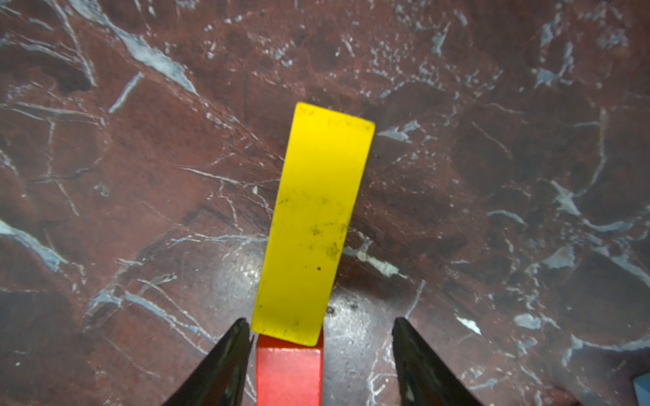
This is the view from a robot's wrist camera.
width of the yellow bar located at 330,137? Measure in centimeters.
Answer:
roughly 2.9 centimeters
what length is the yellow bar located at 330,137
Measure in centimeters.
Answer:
It's about 8.9 centimeters long.
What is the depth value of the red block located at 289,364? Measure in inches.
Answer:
I'd say 3.9 inches.
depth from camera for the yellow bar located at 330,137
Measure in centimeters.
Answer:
The depth is 8.4 centimeters.
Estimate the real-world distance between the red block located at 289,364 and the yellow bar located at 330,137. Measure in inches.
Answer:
About 3.6 inches, straight-line.
